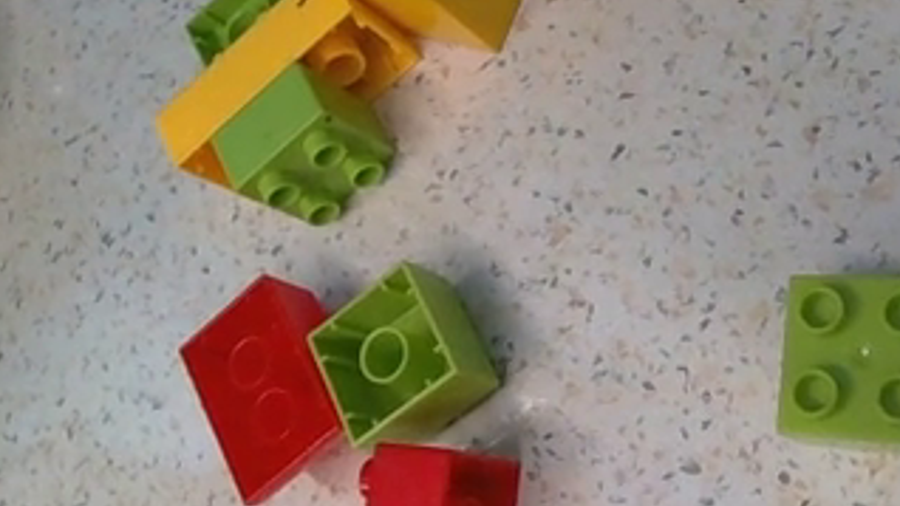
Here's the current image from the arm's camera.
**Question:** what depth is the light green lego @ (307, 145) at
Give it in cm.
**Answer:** 27.1cm

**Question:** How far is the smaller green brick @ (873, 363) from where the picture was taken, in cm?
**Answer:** 20.7cm

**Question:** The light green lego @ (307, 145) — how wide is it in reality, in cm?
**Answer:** 3.7cm

